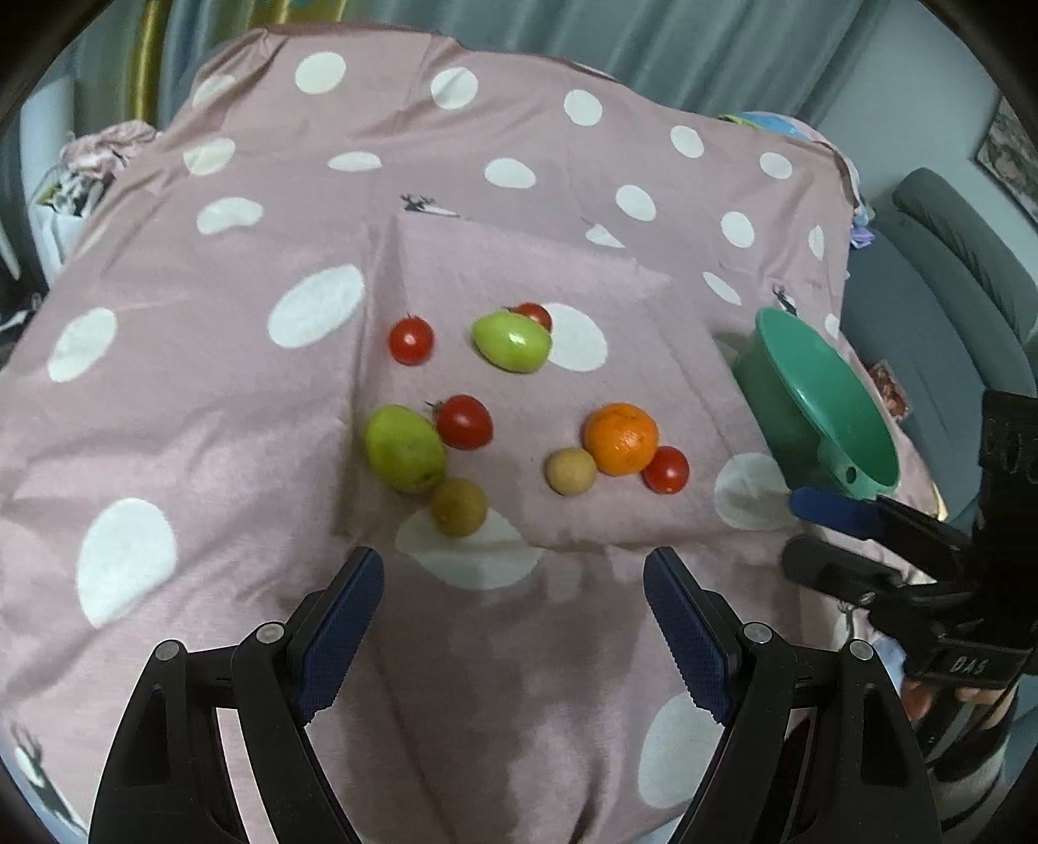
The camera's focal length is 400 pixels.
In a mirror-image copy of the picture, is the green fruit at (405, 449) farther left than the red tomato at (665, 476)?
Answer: No.
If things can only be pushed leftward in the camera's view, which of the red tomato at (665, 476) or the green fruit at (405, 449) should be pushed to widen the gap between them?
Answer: The green fruit.
